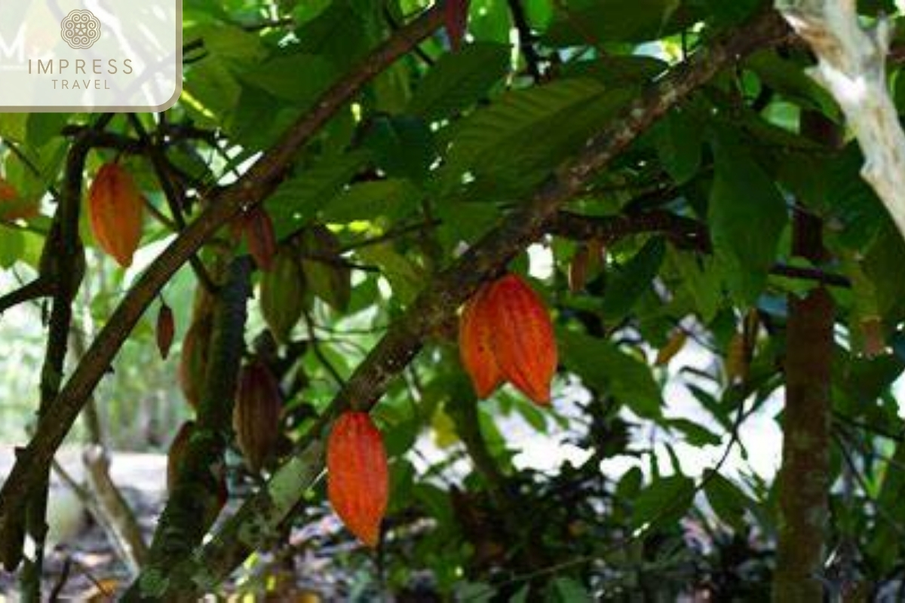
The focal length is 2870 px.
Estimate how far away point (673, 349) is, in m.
5.228
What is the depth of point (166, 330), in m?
4.295
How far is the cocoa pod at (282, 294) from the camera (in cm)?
466.0
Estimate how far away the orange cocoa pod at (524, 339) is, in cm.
369.2
